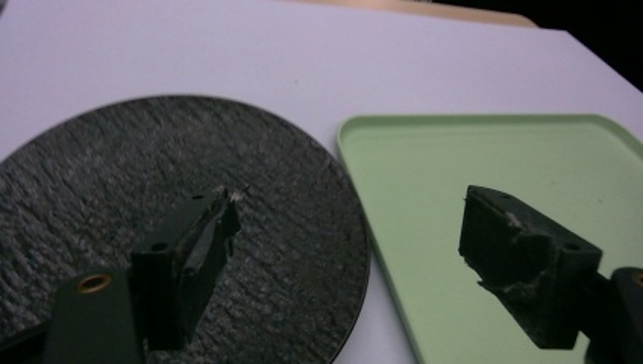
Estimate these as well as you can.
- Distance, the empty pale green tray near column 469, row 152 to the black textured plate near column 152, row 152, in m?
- It comes to 0.272 m.
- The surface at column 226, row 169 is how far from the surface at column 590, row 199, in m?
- About 0.340 m, straight-line.
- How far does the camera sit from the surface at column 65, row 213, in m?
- I'd say 0.181 m.
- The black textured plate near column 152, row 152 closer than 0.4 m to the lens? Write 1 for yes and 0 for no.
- 1
